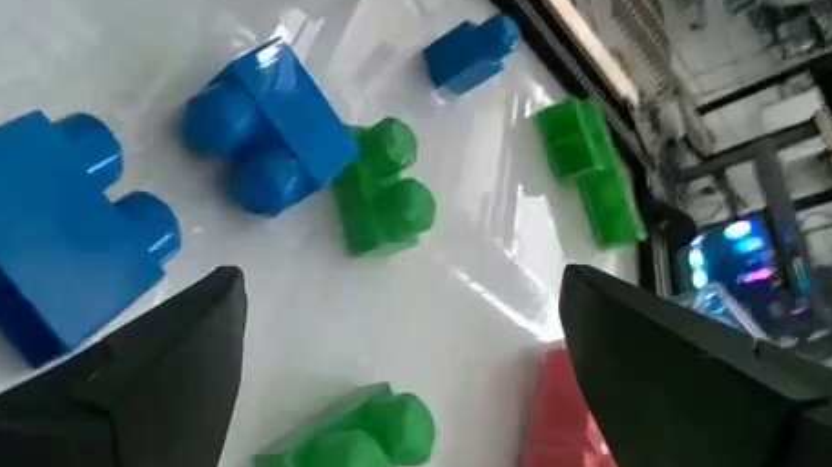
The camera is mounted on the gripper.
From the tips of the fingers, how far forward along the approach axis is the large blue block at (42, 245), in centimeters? 5.6
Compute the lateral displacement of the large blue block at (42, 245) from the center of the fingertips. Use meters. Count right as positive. -0.094
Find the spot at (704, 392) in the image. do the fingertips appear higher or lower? higher
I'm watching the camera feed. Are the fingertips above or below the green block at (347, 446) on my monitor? above
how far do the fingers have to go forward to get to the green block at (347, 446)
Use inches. 2.7
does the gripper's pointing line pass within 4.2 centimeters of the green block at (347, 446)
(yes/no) no
